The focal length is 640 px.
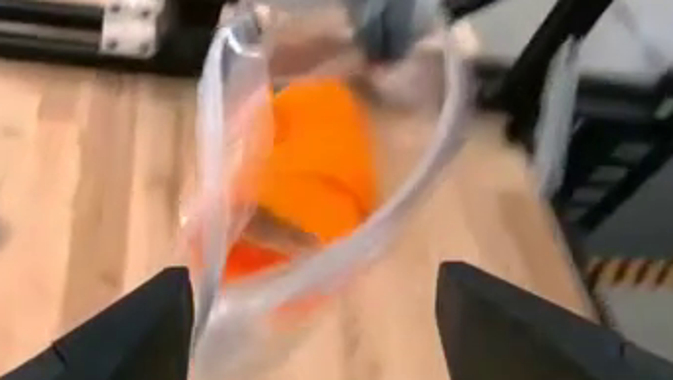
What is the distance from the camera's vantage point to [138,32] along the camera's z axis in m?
0.618

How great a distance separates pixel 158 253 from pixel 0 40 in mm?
271

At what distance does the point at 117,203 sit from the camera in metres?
0.514

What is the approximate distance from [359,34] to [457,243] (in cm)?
44.5

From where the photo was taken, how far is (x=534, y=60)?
0.691 m

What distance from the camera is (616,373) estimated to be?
70mm

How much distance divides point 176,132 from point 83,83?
10.4 centimetres

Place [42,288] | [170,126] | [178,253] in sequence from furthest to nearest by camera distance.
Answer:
[170,126], [178,253], [42,288]

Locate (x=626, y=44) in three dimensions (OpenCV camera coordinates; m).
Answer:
(1.185, -0.602, 2.762)

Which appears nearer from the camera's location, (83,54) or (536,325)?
(536,325)

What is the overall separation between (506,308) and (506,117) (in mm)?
681

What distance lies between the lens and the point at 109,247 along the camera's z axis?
48.7cm

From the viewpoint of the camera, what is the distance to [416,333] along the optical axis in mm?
527

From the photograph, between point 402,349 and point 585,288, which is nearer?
point 402,349

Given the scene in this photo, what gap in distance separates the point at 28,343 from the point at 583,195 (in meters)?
0.687

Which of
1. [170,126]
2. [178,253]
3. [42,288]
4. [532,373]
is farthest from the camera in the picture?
[170,126]

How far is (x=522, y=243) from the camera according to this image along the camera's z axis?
62.7 cm

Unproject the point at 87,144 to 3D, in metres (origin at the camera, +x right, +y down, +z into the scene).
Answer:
(-0.220, -0.040, 0.542)

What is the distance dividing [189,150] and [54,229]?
14.3 cm

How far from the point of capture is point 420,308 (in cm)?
54.3

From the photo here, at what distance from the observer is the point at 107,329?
7.5 cm

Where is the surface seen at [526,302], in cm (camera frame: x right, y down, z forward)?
(2.6, 1.5, 9.1)

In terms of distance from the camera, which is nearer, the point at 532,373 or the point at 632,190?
the point at 532,373
